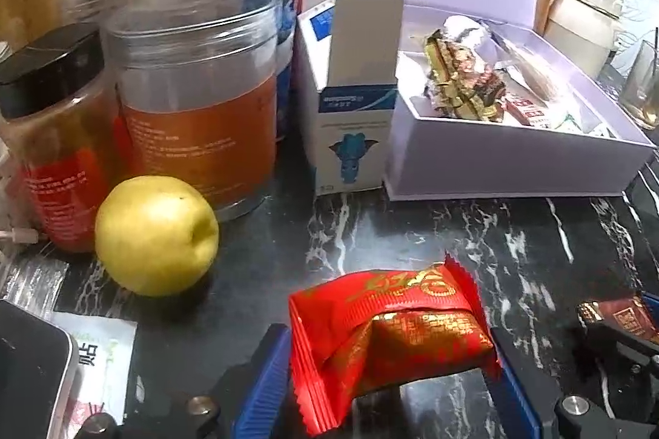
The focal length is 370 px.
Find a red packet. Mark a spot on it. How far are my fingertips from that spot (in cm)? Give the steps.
Where the fingertips would meet: at (382, 331), depth ≈ 13.1 cm
Red packet: at (392, 340), depth ≈ 9.7 cm
Ahead = object depth - fingertip depth = 9.7 - 13.1 = -3.4 cm
Right of the fingertips ≈ 0.3 cm
Down from the fingertips ≈ -0.6 cm
Distance = √(ahead² + right² + down²) = √((-3.4)² + 0.3² + (-0.6)²) = 3.5 cm
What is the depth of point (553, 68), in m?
0.35
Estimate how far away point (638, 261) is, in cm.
23.5
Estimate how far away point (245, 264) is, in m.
0.18
